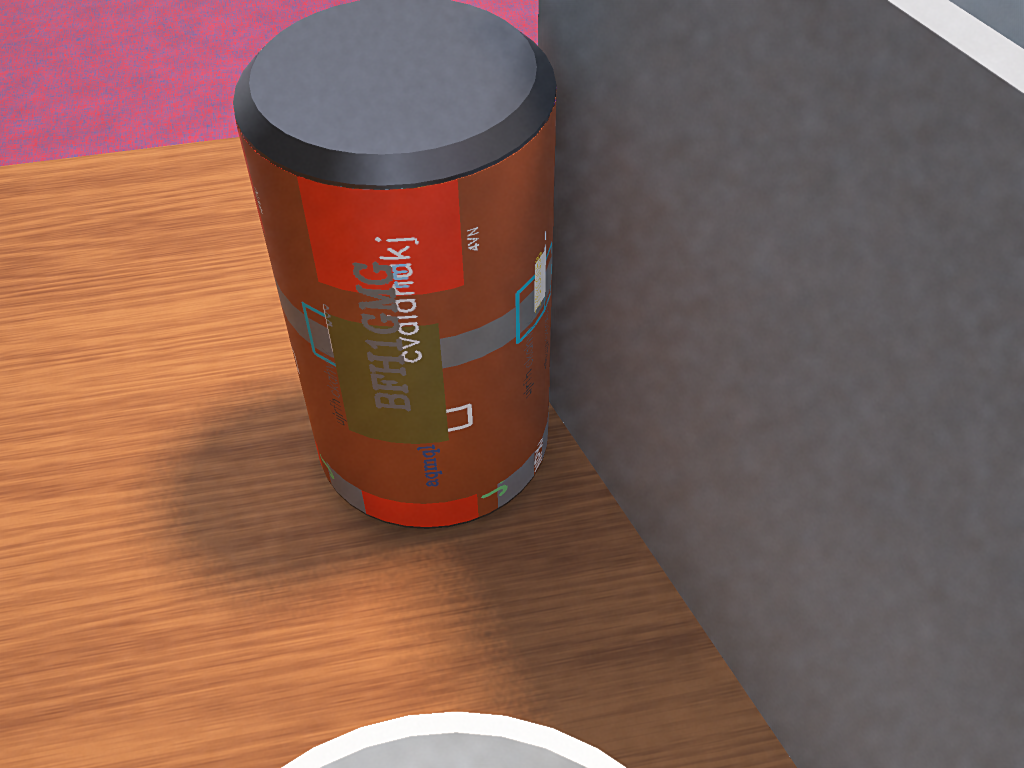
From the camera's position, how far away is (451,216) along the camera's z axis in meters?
0.199

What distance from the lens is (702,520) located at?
9.37 inches

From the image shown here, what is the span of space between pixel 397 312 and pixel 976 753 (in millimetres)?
133

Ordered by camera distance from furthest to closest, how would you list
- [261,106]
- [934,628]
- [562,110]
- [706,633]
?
1. [706,633]
2. [562,110]
3. [261,106]
4. [934,628]

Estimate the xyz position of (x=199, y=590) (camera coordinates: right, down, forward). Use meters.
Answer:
(-0.081, 0.054, 0.269)

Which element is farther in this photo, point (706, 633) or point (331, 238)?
point (706, 633)

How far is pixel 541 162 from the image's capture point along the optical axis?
210mm

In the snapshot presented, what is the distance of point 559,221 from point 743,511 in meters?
0.085

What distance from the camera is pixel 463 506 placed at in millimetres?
271

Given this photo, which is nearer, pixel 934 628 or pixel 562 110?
pixel 934 628

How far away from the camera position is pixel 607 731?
0.243 m

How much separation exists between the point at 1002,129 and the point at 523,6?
7.068ft

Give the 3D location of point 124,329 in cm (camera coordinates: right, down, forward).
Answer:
(-12.5, -1.8, 33.3)

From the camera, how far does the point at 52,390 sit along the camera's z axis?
31.6 cm

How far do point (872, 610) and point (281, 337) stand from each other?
0.208m

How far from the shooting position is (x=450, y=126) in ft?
0.643

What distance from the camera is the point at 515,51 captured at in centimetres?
21.3

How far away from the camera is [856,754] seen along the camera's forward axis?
20.8cm

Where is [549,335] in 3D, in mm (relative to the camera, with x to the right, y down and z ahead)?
(9, -12, 260)

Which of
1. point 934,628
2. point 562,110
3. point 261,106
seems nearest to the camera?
point 934,628

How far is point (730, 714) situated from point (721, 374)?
90 millimetres

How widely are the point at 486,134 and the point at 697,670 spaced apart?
140mm
